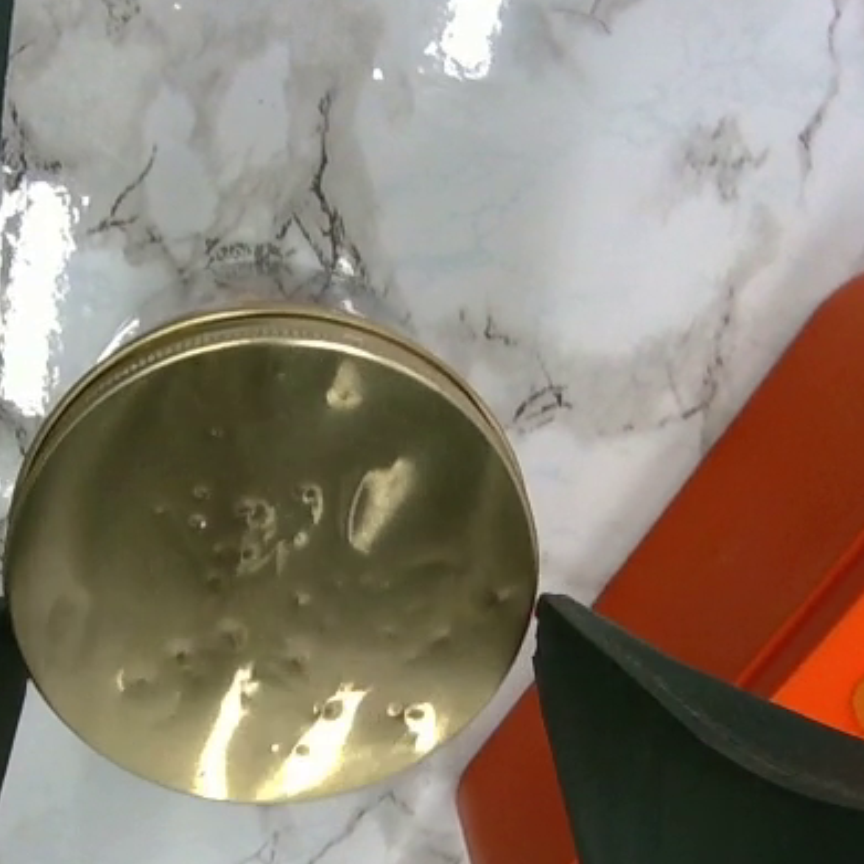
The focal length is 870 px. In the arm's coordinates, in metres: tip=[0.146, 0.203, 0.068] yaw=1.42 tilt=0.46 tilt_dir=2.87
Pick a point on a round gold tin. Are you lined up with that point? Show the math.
Round gold tin: pixel (272, 551)
Where the gripper would land: (280, 616)
Offset right in the picture ≈ -0.001 m
Offset up in the picture ≈ 0.019 m
Picture right, in the arm's axes = (cos(yaw), sin(yaw)) = (cos(1.42), sin(1.42)) = (0.150, 0.989)
Picture up, in the arm's axes = (-sin(yaw), cos(yaw)) = (-0.989, 0.150)
Move = offset right × picture right + offset up × picture up = -0.001 × (0.150, 0.989) + 0.019 × (-0.989, 0.150) = (-0.019, 0.002) m
New position = tip + move = (0.146, 0.203) + (-0.019, 0.002) = (0.127, 0.205) m
Distance to move = √((-0.019)² + 0.002²) = 0.019 m
Lined up (within 0.02 m)? 0.019 < 0.02, so yes
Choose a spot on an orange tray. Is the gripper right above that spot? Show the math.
Orange tray: pixel (783, 569)
Where the gripper would land: (280, 616)
Offset right in the picture ≈ 0.097 m
Offset up in the picture ≈ -0.002 m
Picture right, in the arm's axes = (cos(yaw), sin(yaw)) = (cos(1.42), sin(1.42)) = (0.150, 0.989)
Picture up, in the arm's axes = (-sin(yaw), cos(yaw)) = (-0.989, 0.150)
Move = offset right × picture right + offset up × picture up = 0.097 × (0.150, 0.989) + (-0.002) × (-0.989, 0.150) = (0.017, 0.096) m
New position = tip + move = (0.146, 0.203) + (0.017, 0.096) = (0.163, 0.299) m
Distance to move = √(0.017² + 0.096²) = 0.097 m
Lined up (within 0.02 m)? 0.097 ≥ 0.02, so no
